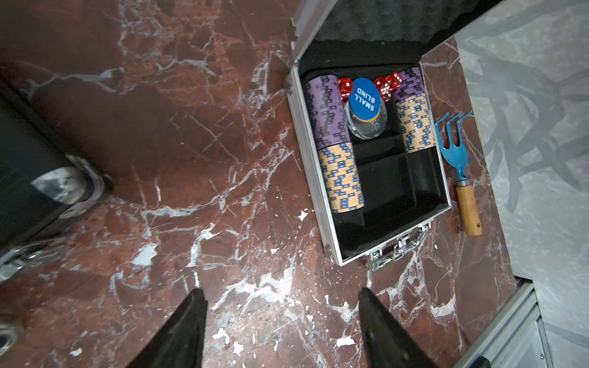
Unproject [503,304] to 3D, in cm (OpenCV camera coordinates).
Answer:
(40.7, 21.9, 39.8)

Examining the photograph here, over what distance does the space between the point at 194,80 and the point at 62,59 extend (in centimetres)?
9.8

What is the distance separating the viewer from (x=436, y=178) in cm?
29.4

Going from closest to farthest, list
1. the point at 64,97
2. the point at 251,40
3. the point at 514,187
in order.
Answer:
the point at 64,97
the point at 251,40
the point at 514,187

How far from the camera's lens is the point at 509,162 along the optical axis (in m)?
0.416

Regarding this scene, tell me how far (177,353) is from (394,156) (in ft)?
0.982

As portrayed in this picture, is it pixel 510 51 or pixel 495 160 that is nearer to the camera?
pixel 510 51

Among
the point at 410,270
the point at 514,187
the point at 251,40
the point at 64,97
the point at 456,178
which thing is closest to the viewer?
the point at 64,97

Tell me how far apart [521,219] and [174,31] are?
664mm

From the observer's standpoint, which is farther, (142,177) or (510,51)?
(510,51)

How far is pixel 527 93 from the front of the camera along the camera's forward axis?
0.369 meters

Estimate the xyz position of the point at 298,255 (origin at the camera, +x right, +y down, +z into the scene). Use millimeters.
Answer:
(7, 78, 240)

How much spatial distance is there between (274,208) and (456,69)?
42.5cm

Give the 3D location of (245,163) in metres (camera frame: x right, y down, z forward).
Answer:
(-0.051, -0.020, 0.222)

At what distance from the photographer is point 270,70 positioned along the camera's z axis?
0.239 m

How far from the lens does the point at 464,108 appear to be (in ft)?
1.272

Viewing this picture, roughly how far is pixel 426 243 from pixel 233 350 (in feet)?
0.989

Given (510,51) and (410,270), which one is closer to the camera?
(410,270)

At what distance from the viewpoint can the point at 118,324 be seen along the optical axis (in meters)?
0.172

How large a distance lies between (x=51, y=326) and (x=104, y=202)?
92 mm

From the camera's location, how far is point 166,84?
0.646 feet

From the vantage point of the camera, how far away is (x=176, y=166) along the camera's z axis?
19.6cm

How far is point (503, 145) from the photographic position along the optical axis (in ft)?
1.367
